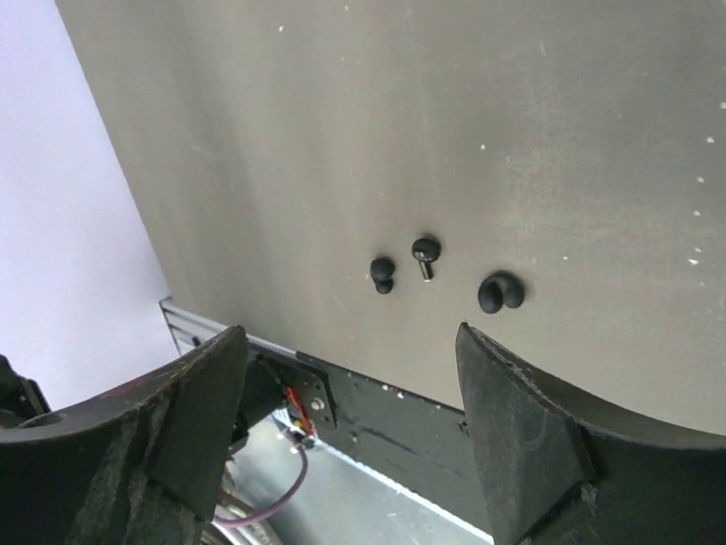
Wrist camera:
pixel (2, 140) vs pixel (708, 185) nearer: Pixel (708, 185)
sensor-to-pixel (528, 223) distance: 24 centimetres
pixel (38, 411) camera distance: 24 centimetres
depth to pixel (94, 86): 55 centimetres
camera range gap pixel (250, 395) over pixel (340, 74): 18 centimetres
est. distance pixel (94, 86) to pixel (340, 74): 44 centimetres
